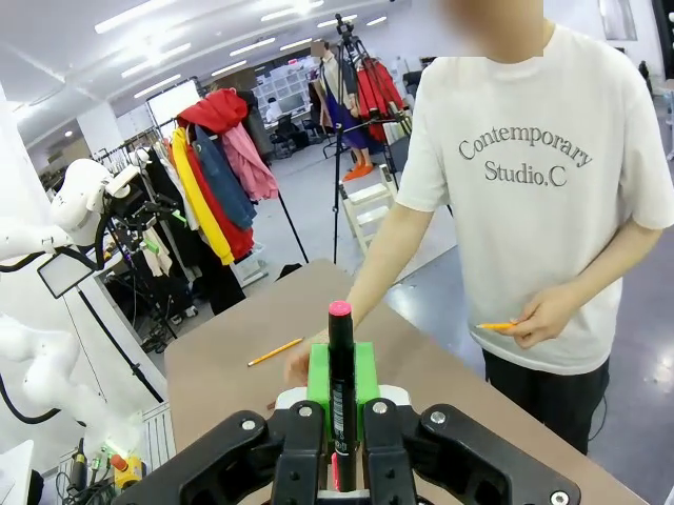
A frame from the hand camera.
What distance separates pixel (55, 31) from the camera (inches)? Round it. It's roughly 85in from the lens.
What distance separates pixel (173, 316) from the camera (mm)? It's roughly 3225mm from the lens.
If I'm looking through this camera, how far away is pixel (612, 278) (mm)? 465mm, roughly.
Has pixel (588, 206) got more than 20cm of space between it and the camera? Yep.
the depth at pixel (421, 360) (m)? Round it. Depth: 0.74m.
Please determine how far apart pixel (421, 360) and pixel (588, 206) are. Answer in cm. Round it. Just about 44cm.
